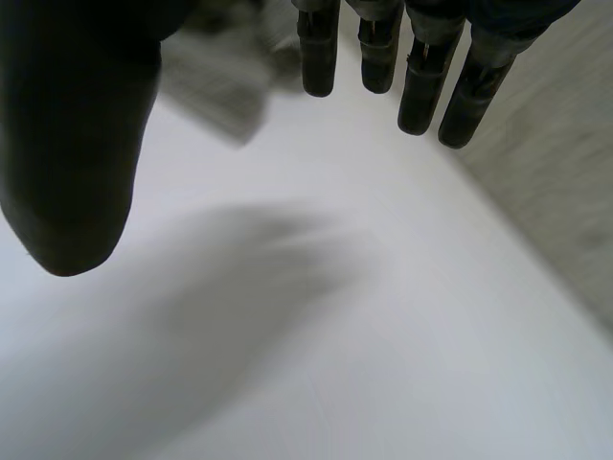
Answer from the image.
Compare the depth of the point at 317,252 and the point at 364,127. Which is farther? -> the point at 364,127
Compare the depth of the point at 504,286 and the point at 484,132. Which is farther? -> the point at 484,132
Compare the depth of the point at 362,145 and the point at 346,89. Which is farther? -> the point at 346,89
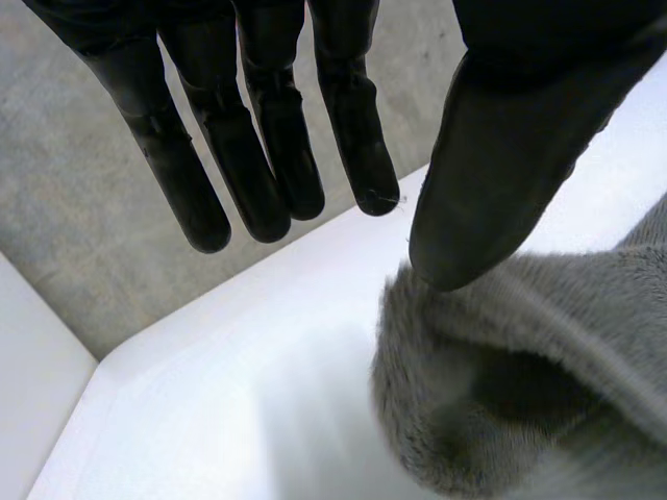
Compare the depth of the point at 242,231 and the point at 283,404. Which is farther? -> the point at 242,231
Compare the depth of the point at 311,336 and the point at 190,256. Which is farther? -> the point at 190,256
Compare the depth of the point at 332,141 and the point at 189,469. Which is farther? -> the point at 332,141
